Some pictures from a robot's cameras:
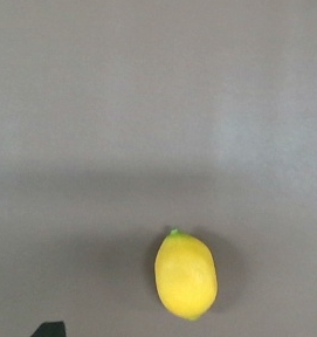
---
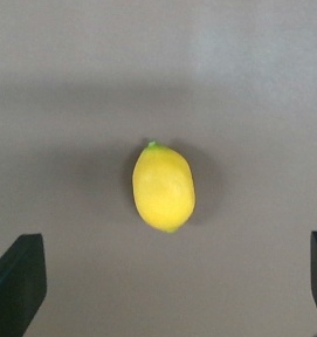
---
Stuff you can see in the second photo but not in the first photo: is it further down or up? down
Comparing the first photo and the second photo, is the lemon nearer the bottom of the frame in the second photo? no
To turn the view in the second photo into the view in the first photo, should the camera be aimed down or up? up
